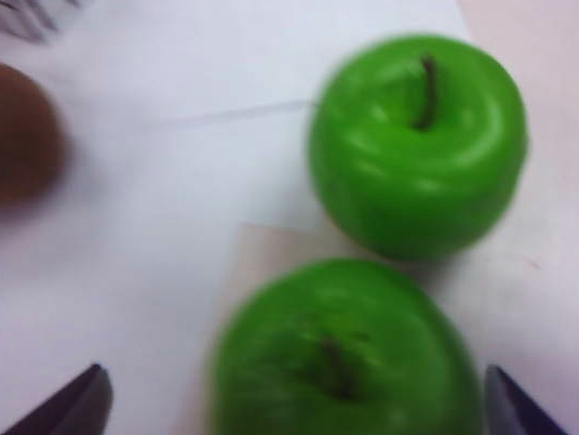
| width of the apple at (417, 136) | 0.071 meters. |
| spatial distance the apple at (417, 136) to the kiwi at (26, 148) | 0.150 meters. |
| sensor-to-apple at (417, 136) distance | 0.156 meters. |
